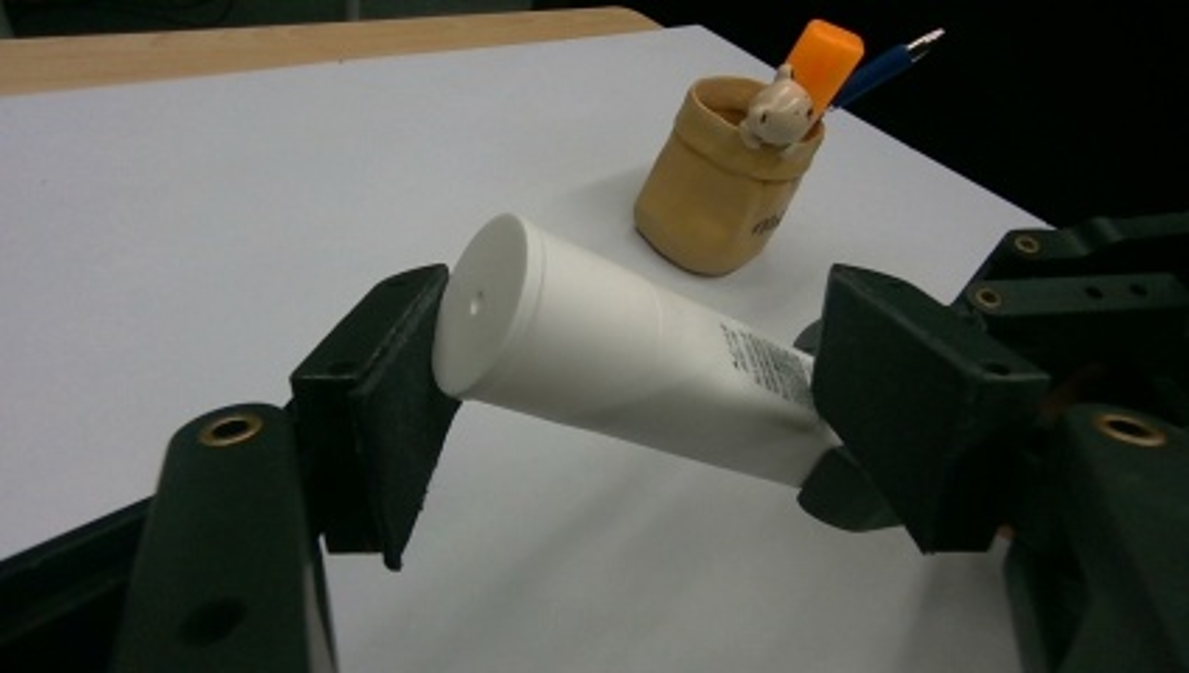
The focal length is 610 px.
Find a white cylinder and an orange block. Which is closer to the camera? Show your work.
White cylinder: pixel (570, 343), depth ≈ 7.1 cm
Orange block: pixel (823, 60), depth ≈ 26.1 cm
Compare the depths: 7.1 < 26.1
Answer: white cylinder
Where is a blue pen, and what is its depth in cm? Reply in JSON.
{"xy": [893, 63], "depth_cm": 28.7}
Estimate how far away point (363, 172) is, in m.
0.312
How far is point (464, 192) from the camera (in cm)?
32.2
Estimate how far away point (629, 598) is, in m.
0.193
